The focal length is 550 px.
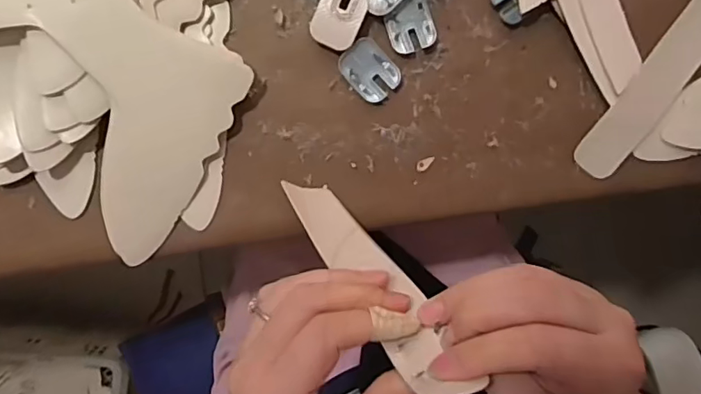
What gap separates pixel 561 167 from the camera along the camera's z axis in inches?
15.32

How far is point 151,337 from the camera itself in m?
0.65

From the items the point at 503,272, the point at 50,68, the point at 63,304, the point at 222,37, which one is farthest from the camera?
the point at 63,304

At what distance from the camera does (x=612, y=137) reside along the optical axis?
389mm

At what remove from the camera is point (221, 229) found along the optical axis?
14.47 inches

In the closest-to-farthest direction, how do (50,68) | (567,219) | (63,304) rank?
(50,68) → (63,304) → (567,219)

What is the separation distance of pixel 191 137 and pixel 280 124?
0.194 ft

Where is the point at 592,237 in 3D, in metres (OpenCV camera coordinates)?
(0.515, 0.086, 1.181)

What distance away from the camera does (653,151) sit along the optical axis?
394 mm

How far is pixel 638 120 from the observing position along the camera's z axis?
1.283 feet

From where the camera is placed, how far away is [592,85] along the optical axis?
38.6 centimetres

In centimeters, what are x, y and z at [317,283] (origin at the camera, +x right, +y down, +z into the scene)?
(-1.6, 4.1, 25.6)

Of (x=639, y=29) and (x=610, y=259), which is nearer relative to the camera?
(x=639, y=29)

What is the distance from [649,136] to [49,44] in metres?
0.40

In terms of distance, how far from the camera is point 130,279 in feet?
2.73

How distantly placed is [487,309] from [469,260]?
1.131 ft

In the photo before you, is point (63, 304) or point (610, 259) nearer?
point (63, 304)

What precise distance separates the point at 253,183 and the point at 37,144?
13.5 centimetres

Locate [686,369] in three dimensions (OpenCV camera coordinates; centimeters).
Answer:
(30.7, 15.8, 51.0)

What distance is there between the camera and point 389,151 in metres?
0.38

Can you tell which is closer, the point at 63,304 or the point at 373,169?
the point at 373,169

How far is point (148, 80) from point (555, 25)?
0.893 feet

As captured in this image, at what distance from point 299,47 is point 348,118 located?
0.06 m
